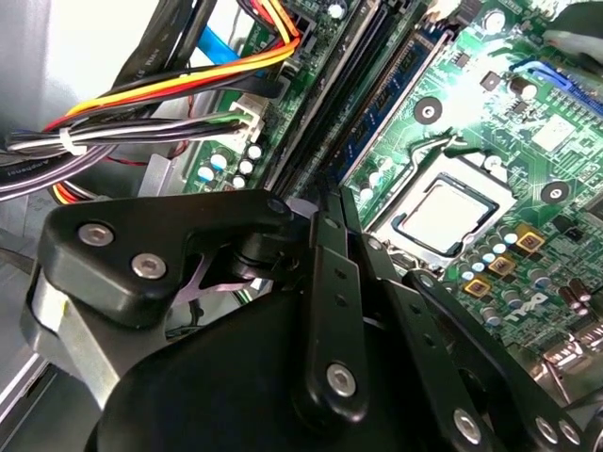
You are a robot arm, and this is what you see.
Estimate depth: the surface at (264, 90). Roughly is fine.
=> The surface at (264, 90) lies at roughly 0.13 metres from the camera.
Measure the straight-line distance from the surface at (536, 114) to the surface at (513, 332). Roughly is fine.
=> The actual distance between the surface at (536, 114) and the surface at (513, 332) is close to 0.14 metres.
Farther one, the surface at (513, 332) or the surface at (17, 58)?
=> Of the pair the surface at (513, 332) and the surface at (17, 58), the one farther out is the surface at (513, 332).
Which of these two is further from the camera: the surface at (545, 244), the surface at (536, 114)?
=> Comparing the surface at (536, 114) and the surface at (545, 244), the more distant object is the surface at (545, 244).
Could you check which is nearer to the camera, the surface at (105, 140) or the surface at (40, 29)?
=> Of the two, the surface at (105, 140) and the surface at (40, 29), the one nearest the camera is the surface at (105, 140).
